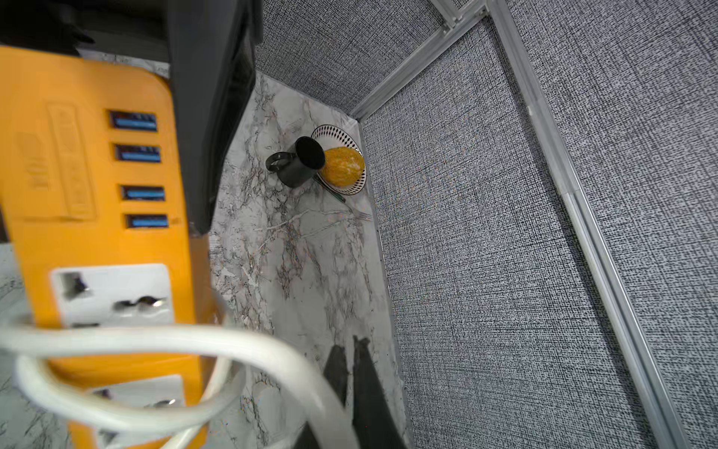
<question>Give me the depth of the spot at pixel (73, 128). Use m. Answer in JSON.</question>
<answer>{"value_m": 0.069}</answer>
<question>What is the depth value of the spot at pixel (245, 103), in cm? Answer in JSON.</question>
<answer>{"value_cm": 9.9}</answer>
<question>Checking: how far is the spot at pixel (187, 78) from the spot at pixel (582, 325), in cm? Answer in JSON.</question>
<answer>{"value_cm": 64.7}</answer>
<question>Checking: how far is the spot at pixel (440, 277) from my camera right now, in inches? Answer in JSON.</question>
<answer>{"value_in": 26.7}</answer>
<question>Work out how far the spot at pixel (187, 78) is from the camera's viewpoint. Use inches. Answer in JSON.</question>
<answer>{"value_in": 2.8}</answer>
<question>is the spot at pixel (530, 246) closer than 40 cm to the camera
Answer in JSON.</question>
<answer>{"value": false}</answer>
